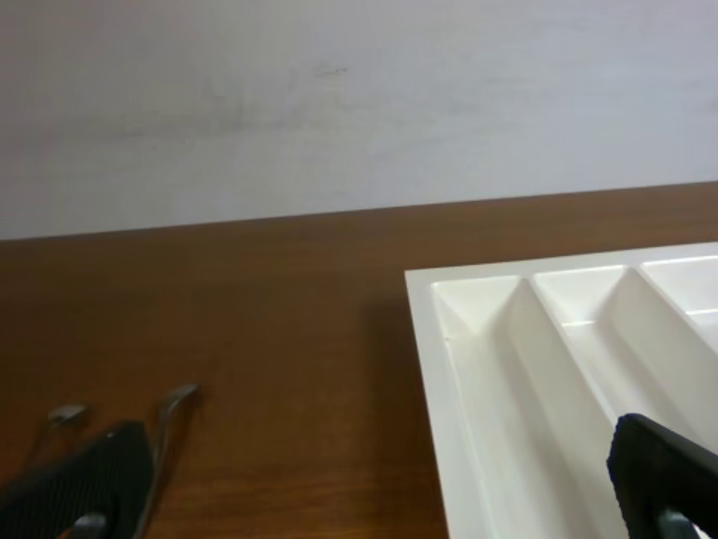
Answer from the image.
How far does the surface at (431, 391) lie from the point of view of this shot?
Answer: 27.1 centimetres
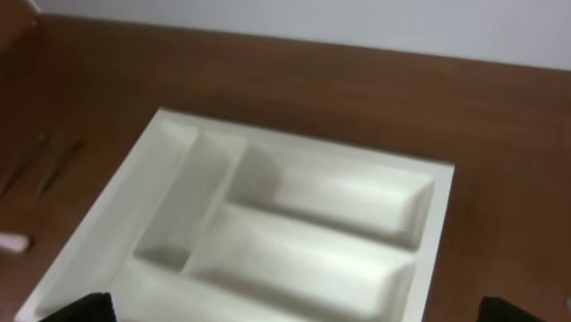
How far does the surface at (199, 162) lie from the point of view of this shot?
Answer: 54.9 centimetres
